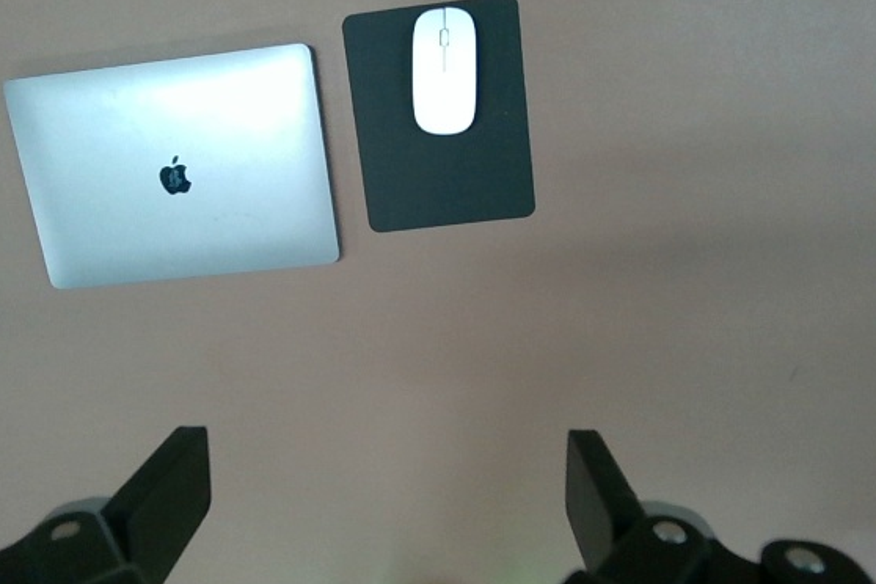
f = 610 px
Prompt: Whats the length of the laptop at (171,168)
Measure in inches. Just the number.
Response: 12.0

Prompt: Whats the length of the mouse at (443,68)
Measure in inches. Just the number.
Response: 4.4

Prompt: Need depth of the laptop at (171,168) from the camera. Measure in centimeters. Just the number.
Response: 59.3

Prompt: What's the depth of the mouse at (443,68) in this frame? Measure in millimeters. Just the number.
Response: 550

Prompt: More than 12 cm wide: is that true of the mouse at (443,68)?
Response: No

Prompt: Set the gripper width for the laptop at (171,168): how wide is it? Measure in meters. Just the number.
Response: 0.212

